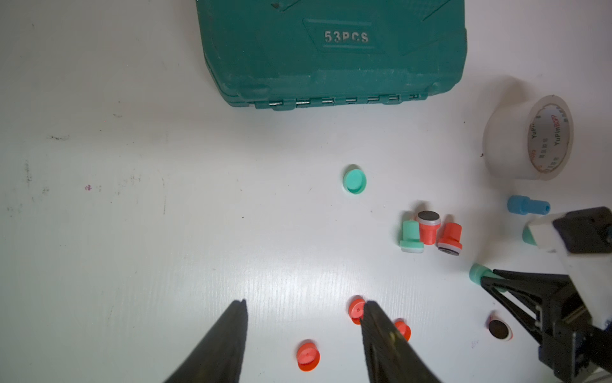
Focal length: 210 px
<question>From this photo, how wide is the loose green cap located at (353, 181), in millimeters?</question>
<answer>29 millimeters wide.</answer>
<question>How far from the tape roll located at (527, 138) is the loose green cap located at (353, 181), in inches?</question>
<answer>About 8.5 inches, straight-line.</answer>
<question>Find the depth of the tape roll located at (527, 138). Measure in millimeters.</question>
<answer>255 millimeters, roughly.</answer>
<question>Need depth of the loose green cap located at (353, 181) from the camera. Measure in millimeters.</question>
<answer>About 243 millimeters from the camera.</answer>
